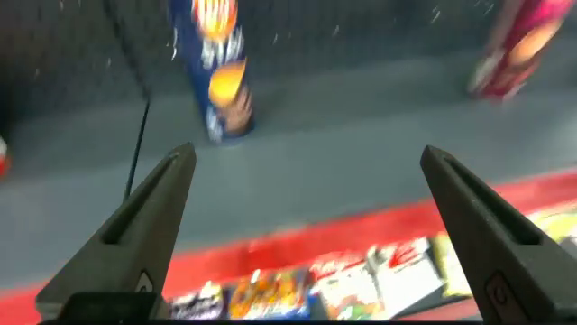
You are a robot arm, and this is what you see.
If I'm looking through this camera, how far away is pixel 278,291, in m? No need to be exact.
The depth is 0.61 m.
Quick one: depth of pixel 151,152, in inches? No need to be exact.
Maybe 15 in.
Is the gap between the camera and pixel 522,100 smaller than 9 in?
no
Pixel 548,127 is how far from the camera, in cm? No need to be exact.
Estimated at 37 cm.
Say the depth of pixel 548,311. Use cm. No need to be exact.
Around 6 cm.
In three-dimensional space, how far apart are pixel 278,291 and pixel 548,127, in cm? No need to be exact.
Estimated: 52 cm.
